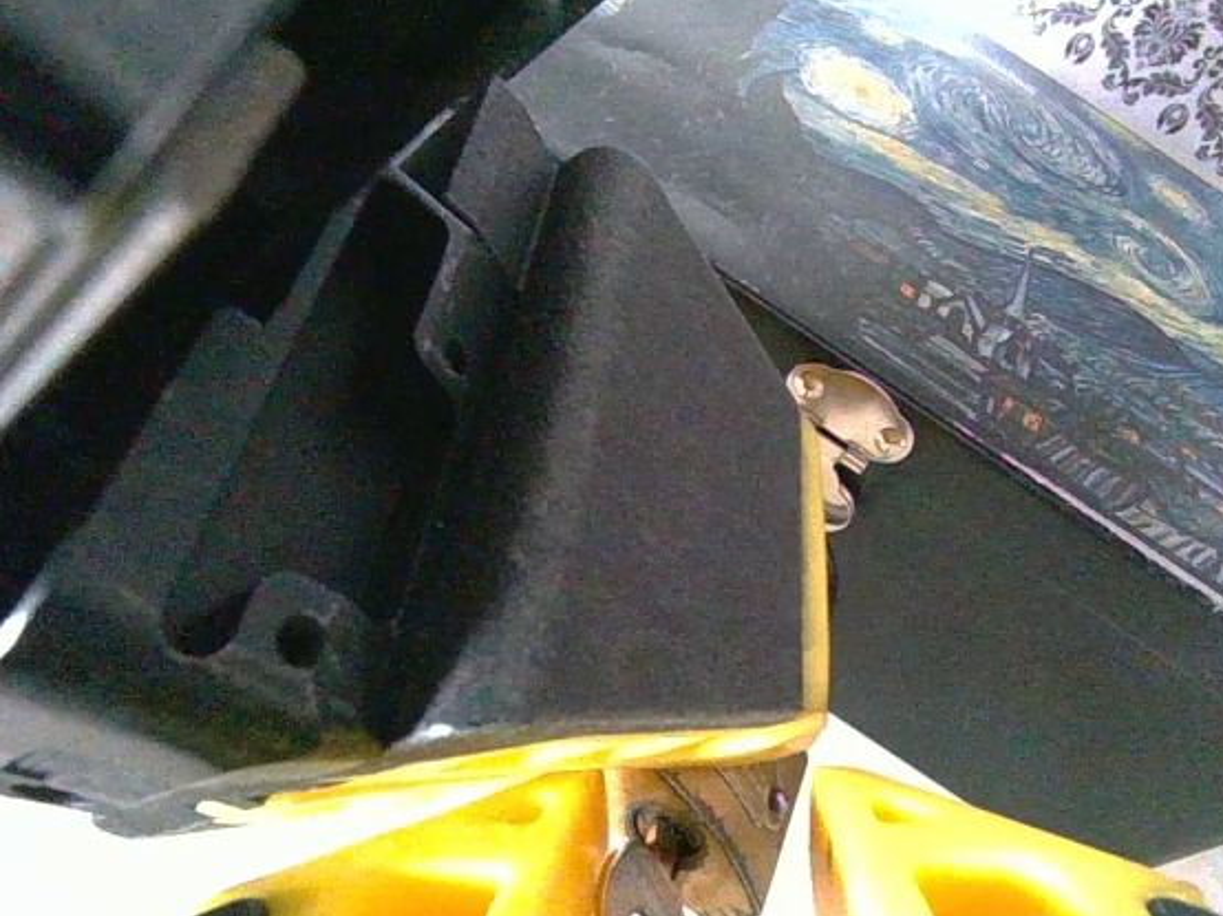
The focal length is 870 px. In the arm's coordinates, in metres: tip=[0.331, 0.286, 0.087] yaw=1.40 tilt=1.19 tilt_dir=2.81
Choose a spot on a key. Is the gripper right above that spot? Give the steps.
Key: pixel (647, 899)
Spot straight below the gripper: (712, 811)
Error right in the picture: about -0.005 m
Error up in the picture: about -0.008 m
Picture right, in the arm's axes = (cos(yaw), sin(yaw)) = (cos(1.40), sin(1.40)) = (0.170, 0.985)
Picture up, in the arm's axes = (-sin(yaw), cos(yaw)) = (-0.985, 0.170)
Move = error right * picture right + error up * picture up = -0.005 * (0.170, 0.985) + (-0.008) * (-0.985, 0.170) = (0.007, -0.006) m
Target = tip + move = (0.331, 0.286) + (0.007, -0.006) = (0.338, 0.280) m
Distance to move = sqrt(0.007^2 + (-0.006)^2) = 0.009 m
Lined up (within 0.02 m)? 0.009 < 0.02, so yes
